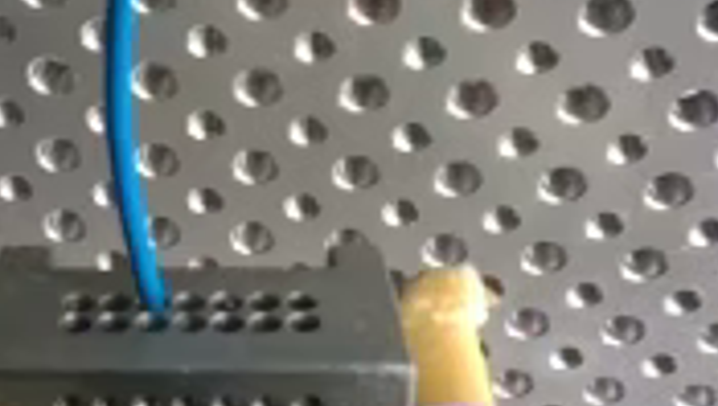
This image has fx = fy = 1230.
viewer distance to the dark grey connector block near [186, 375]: 0.12 m
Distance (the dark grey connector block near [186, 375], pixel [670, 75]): 0.14 m
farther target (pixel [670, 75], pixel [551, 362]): Pixel [551, 362]
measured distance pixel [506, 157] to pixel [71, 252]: 0.09 m
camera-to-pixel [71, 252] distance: 0.26 m
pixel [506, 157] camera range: 0.25 m
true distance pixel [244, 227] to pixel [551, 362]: 0.08 m
